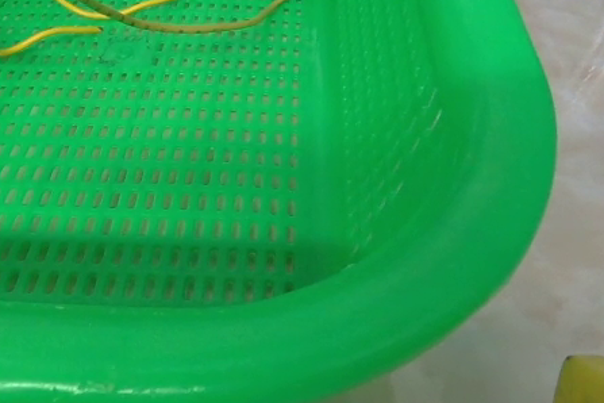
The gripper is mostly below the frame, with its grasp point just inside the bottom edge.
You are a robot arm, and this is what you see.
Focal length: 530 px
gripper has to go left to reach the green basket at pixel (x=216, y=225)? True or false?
true

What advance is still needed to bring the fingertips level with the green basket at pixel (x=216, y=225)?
9.8 centimetres

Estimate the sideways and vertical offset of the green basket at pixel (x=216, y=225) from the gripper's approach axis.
left 2.8 centimetres, down 2.5 centimetres

